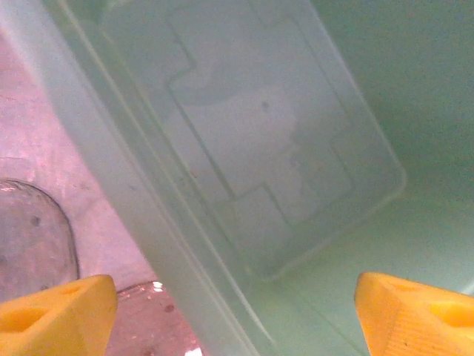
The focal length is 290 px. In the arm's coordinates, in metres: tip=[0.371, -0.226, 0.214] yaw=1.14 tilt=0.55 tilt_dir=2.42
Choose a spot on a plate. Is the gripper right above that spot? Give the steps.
Plate: at (29, 233)
Going straight down, the gripper lands at: (199, 229)
Error right in the picture ≈ -0.152 m
Error up in the picture ≈ 0.000 m
Picture right, in the arm's axes = (cos(yaw), sin(yaw)) = (cos(1.14), sin(1.14)) = (0.418, 0.909)
Picture up, in the arm's axes = (-sin(yaw), cos(yaw)) = (-0.909, 0.418)
Move = error right * picture right + error up * picture up = -0.152 * (0.418, 0.909) + 0.000 * (-0.909, 0.418) = (-0.064, -0.138) m
Goal = tip + move = (0.371, -0.226) + (-0.064, -0.138) = (0.307, -0.364) m
Length of the move = sqrt((-0.064)^2 + (-0.138)^2) = 0.152 m
Lined up (within 0.02 m)? 0.152 >= 0.02, so no
